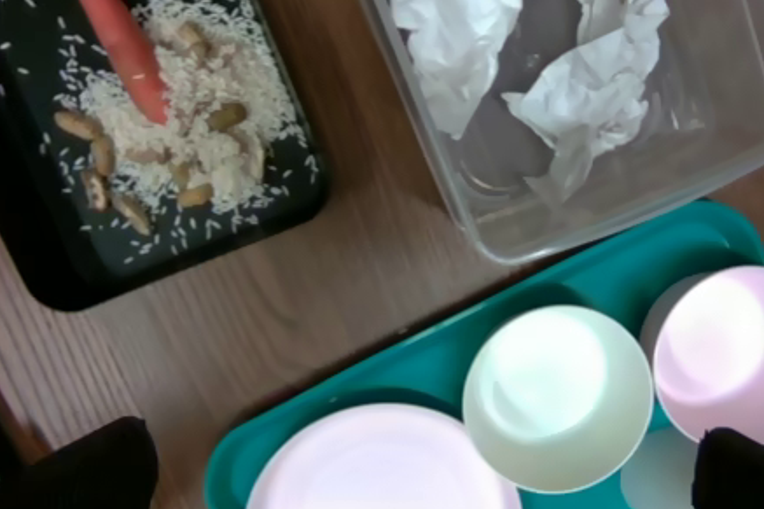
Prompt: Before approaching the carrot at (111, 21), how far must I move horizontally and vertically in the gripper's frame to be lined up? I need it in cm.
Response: To center the carrot at (111, 21) on the tool axis, the gripper moves 17.9 cm left and 4.8 cm up.

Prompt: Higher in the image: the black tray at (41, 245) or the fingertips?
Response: In the image, the black tray at (41, 245) appears higher than the fingertips.

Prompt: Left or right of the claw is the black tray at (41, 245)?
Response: The black tray at (41, 245)? left.

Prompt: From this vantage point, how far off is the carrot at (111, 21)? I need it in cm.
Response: Somewhere near 31.9 cm.

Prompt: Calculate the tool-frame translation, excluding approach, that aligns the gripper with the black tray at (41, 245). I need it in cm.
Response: It's 23.5 cm left and 7.7 cm down in the gripper's frame.

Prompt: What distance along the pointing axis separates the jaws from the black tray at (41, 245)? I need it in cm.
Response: 23.8 cm in the pointing direction.

